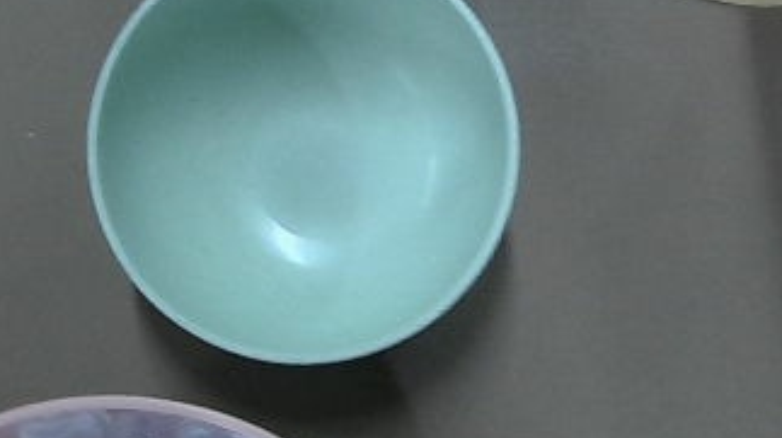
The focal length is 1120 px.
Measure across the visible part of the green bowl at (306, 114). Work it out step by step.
Physical size ~ 13.5 cm
Edges: (88, 147), (516, 147)
Size in the image = 516 - 88 = 428 px
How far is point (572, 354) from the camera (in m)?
0.39
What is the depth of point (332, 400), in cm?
40.0
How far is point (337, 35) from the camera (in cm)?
39.2
